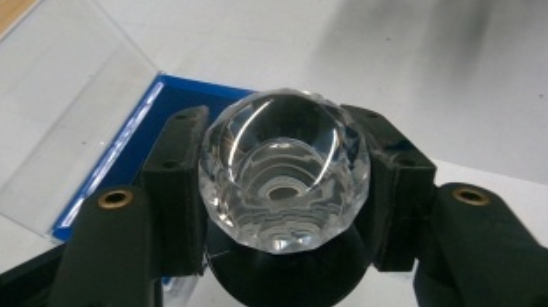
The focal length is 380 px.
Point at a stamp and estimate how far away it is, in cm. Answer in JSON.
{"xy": [285, 171], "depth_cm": 10.1}
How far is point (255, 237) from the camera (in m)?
0.090
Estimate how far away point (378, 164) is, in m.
0.090
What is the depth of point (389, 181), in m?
0.084
